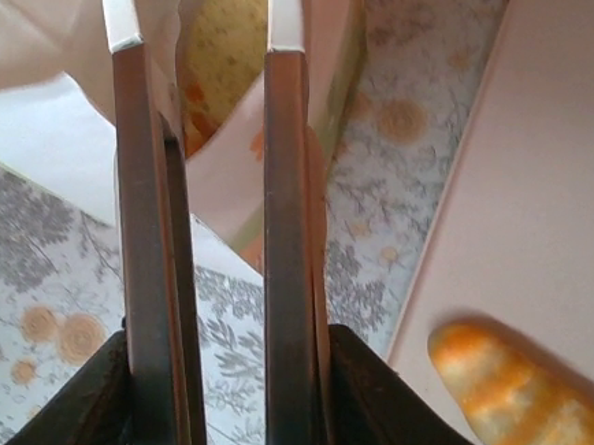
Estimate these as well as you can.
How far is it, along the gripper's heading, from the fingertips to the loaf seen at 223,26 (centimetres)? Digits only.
24.9
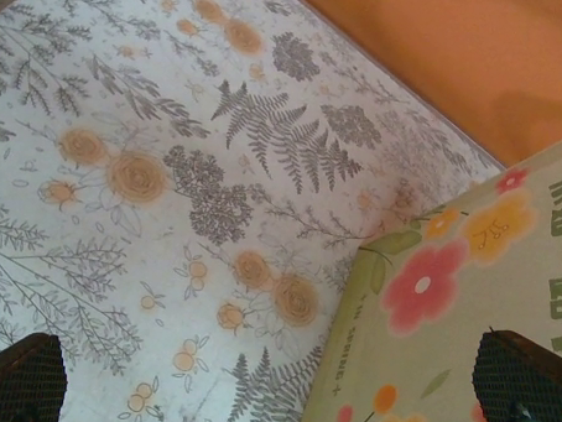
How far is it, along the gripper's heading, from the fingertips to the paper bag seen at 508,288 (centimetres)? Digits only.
12.0
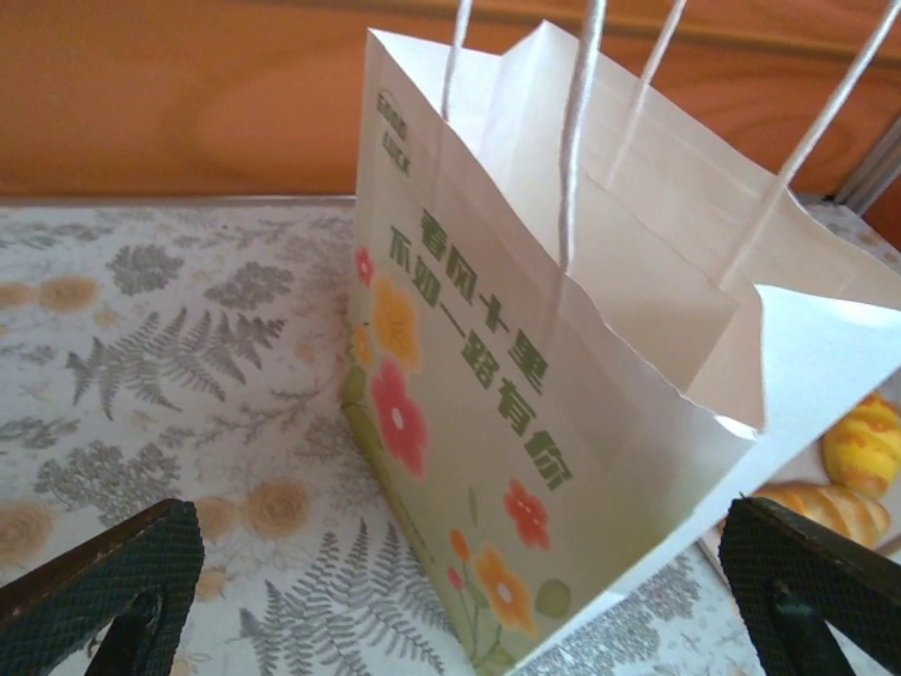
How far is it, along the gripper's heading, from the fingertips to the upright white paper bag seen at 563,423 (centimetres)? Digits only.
6.9
